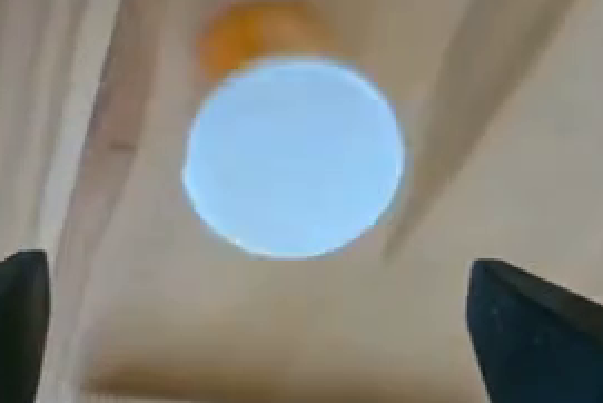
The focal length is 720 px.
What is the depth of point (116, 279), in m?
0.24
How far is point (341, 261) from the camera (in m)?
0.24
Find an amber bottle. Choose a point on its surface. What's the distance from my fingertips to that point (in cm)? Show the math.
Where the fingertips would meet: pixel (272, 295), depth ≈ 11.0 cm
Amber bottle: pixel (292, 152), depth ≈ 14.9 cm
Ahead = object depth − fingertip depth = 14.9 − 11.0 = 3.9 cm
Right of the fingertips ≈ 0.8 cm
Down from the fingertips ≈ -2.2 cm
Straight-line distance = √(ahead² + right² + down²) = √(3.9² + 0.8² + (-2.2)²) = 4.5 cm
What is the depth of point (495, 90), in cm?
21.6
